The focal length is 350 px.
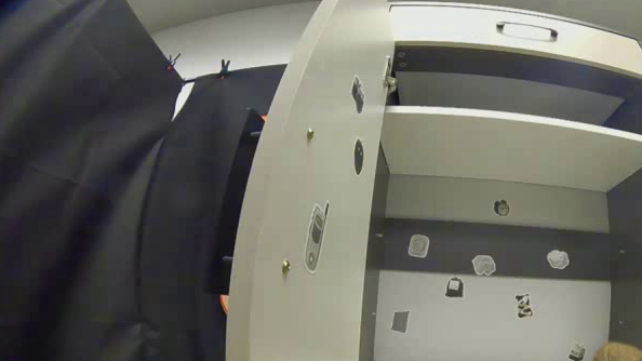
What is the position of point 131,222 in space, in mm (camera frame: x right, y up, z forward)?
(-662, -108, 1067)

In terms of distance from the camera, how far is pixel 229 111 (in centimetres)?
136.3

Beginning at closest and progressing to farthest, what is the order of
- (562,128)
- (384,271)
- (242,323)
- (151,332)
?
(242,323), (562,128), (384,271), (151,332)

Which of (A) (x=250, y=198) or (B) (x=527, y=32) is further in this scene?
(B) (x=527, y=32)

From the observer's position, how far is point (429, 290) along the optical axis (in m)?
0.632

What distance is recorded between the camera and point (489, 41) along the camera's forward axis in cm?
59.1

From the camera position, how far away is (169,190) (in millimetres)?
1189

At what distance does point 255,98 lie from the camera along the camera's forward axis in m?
1.368

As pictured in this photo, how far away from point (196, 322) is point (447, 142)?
3.232 feet

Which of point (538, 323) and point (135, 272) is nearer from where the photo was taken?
point (538, 323)

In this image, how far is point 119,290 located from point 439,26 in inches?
46.20

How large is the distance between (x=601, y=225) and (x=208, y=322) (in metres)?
1.190

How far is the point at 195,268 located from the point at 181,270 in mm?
51

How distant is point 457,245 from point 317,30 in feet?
1.864

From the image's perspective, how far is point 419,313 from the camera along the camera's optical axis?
61.8 centimetres

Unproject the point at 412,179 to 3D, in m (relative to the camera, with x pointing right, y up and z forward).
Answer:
(0.195, 0.004, 0.733)

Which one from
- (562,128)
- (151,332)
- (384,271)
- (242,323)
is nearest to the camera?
(242,323)

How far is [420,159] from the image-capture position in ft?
2.266

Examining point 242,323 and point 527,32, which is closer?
point 242,323

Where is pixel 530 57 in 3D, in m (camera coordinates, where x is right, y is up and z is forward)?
(0.374, 0.305, 0.560)

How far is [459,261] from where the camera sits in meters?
0.638

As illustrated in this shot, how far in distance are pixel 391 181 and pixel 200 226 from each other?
2.406 feet

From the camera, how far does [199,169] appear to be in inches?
49.21
